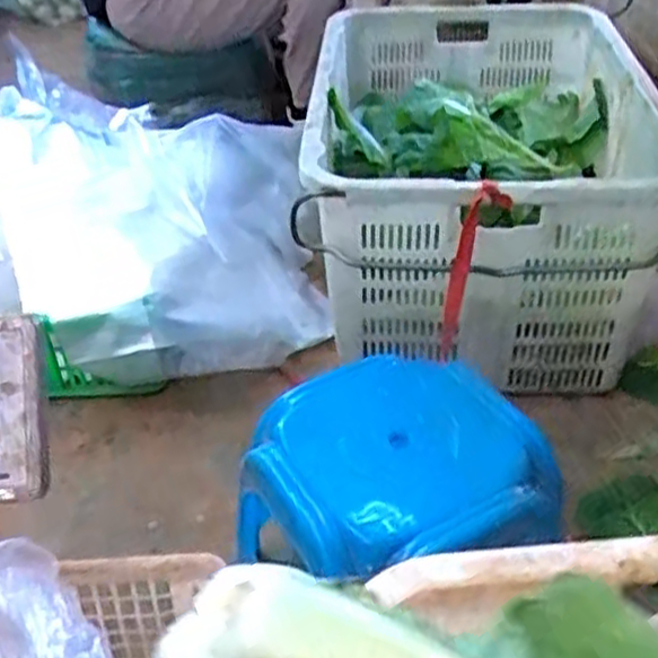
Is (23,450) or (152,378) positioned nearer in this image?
(23,450)

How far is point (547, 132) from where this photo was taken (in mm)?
1290

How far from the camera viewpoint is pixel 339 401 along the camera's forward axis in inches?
30.34

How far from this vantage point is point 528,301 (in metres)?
1.016

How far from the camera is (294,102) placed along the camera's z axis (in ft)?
5.831

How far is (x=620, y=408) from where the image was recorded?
112.3cm

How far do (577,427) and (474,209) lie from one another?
0.396 meters

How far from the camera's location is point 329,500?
2.460ft

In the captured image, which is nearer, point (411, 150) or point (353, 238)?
point (353, 238)

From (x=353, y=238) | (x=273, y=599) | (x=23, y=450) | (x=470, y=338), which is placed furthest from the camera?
(x=470, y=338)

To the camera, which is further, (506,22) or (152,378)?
(506,22)

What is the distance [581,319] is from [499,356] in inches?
4.66

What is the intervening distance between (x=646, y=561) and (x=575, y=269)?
522 mm

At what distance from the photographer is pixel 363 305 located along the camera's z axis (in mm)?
1020

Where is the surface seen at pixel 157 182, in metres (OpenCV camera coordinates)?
(-0.263, -0.225, 1.256)

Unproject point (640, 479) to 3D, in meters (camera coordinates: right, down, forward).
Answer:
(0.384, 0.185, 1.005)

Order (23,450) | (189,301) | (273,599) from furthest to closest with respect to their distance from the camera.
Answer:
(189,301)
(23,450)
(273,599)

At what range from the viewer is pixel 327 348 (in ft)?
3.796

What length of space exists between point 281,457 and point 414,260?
34.1 centimetres

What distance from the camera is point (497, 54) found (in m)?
1.442

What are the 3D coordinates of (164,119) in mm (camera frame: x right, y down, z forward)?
(-331, -422, 1642)

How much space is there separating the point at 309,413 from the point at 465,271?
299 millimetres

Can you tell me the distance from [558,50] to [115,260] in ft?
2.795
